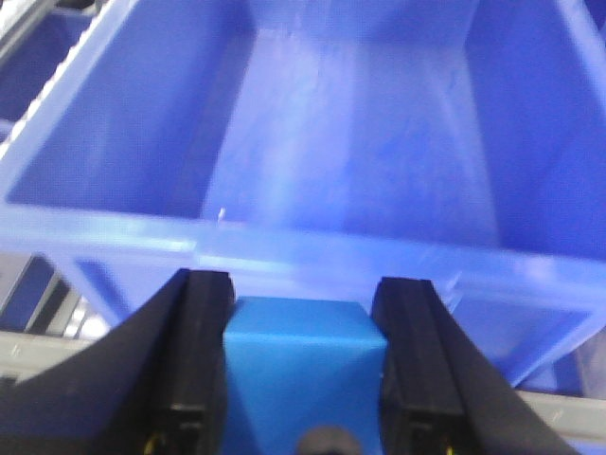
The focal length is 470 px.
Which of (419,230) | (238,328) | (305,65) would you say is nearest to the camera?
(238,328)

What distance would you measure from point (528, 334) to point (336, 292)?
0.129 meters

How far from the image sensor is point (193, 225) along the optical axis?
0.232 m

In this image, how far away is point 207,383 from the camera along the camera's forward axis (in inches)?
3.18

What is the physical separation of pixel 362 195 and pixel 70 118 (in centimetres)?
26.8

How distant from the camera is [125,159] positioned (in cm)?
36.3

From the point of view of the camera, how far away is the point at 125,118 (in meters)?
0.358

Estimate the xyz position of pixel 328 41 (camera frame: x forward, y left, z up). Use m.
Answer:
(0.633, -0.048, 0.222)

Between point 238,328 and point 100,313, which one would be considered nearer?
point 238,328

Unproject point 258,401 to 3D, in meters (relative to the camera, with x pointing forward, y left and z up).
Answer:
(0.098, 0.007, -0.041)

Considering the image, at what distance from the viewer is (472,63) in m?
0.574

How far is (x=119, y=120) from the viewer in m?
0.350

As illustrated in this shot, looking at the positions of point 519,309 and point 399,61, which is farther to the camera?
point 399,61

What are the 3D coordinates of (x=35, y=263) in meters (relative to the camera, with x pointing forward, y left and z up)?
(0.400, 0.217, -0.048)

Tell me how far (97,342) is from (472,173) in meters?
0.451

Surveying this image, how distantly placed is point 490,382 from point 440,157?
0.436 metres

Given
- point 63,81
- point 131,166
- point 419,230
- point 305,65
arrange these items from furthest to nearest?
1. point 305,65
2. point 419,230
3. point 131,166
4. point 63,81

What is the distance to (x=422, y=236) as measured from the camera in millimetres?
427

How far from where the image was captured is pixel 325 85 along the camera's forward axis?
22.53 inches

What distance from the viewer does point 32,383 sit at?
6.8 cm

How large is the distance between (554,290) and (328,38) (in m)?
0.505

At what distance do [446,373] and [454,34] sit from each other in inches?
24.06

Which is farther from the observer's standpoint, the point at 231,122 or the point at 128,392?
the point at 231,122
